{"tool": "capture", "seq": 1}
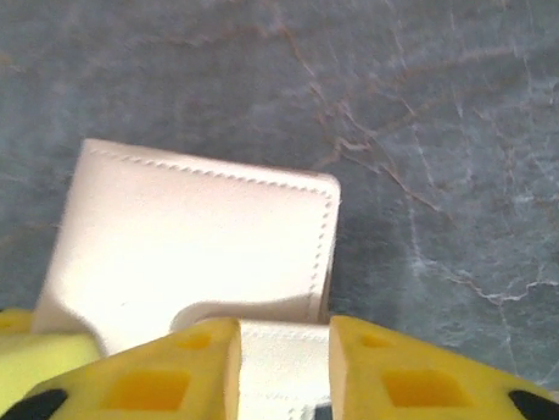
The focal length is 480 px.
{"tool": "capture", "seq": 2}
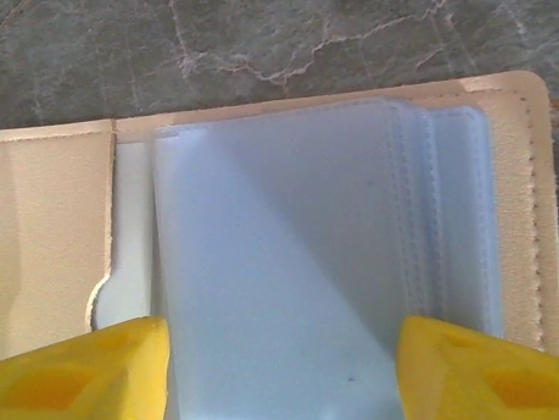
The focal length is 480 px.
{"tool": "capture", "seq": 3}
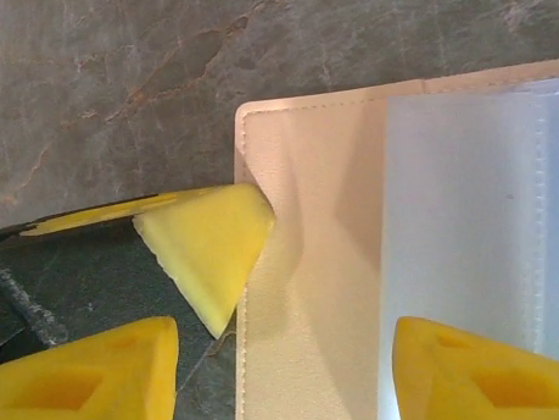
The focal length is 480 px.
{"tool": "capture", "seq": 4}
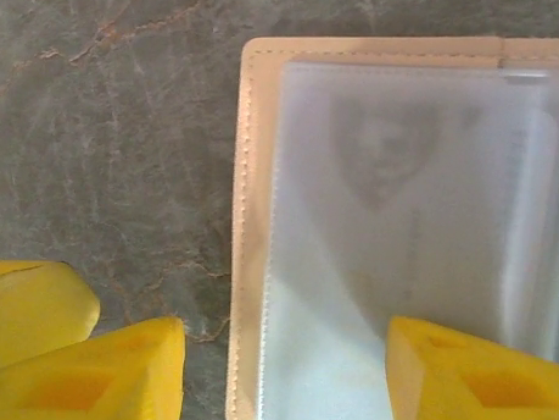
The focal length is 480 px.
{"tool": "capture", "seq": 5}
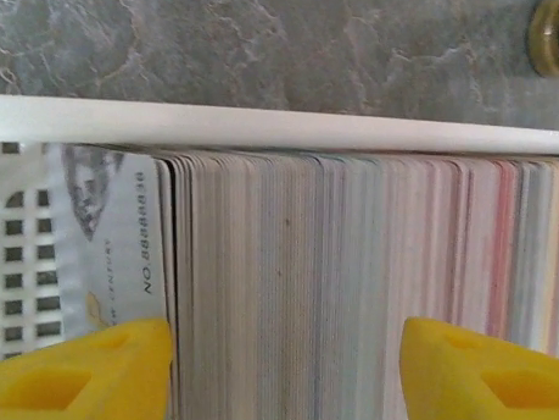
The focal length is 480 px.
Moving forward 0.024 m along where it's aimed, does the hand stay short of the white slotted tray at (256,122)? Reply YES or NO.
YES.

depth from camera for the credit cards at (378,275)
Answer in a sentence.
The z-distance from the camera to the credit cards at (378,275) is 0.117 m.

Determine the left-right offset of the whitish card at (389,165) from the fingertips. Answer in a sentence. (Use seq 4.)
I need to move sideways to line up with the whitish card at (389,165), and the move is 0.020 m to the right.

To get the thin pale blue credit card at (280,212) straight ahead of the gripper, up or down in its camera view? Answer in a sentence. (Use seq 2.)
In my own camera frame, to point at the thin pale blue credit card at (280,212) I have to go up.

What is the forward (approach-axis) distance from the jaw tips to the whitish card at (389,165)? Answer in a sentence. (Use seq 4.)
Only counting the approach direction, the whitish card at (389,165) is forward of the fingertip plane by 0.015 m.

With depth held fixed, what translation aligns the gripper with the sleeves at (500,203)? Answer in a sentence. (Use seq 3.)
Aiming the tool tip at the sleeves at (500,203) without moving forward requires 0.046 m to the right and 0.020 m up.

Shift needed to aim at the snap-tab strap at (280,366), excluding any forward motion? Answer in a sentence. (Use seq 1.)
Getting the TCP in line with the snap-tab strap at (280,366) takes 0.002 m to the left and 0.031 m down.

